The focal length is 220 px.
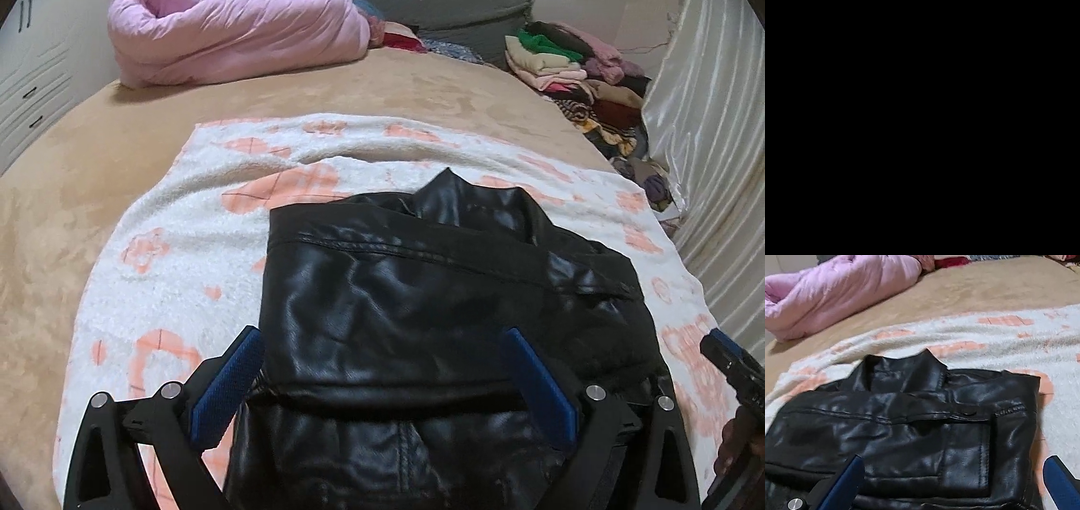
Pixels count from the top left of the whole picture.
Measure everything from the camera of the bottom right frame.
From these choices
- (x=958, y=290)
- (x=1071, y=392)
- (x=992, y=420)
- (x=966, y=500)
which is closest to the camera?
(x=966, y=500)

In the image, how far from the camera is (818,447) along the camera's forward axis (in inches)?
10.52

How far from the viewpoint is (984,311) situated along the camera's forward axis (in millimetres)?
582

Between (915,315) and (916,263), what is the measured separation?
71.6 centimetres

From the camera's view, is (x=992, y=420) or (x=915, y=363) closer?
(x=992, y=420)

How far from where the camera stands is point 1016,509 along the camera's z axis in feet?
0.496

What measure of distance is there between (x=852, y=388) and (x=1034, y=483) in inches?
12.49

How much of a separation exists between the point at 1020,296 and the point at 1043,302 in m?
0.099

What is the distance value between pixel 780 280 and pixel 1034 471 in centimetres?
131.4

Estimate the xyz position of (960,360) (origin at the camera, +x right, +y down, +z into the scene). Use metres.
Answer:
(0.068, -0.041, 0.398)

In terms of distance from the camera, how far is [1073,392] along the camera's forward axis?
0.860ft

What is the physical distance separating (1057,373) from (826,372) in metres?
0.484

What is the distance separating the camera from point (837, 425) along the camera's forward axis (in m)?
0.284

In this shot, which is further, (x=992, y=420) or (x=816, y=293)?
(x=816, y=293)

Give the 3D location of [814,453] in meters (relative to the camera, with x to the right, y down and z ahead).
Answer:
(-0.146, 0.090, 0.259)

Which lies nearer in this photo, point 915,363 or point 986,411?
point 986,411

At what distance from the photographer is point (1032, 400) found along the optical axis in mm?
238

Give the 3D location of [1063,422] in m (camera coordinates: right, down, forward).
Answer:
(0.174, 0.048, 0.232)

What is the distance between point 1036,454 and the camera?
0.702 ft

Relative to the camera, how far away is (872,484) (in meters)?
0.212

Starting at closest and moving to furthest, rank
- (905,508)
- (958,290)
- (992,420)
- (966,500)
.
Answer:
(966,500), (905,508), (992,420), (958,290)

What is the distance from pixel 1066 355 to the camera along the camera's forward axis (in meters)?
0.325

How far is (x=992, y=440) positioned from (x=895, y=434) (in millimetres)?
111
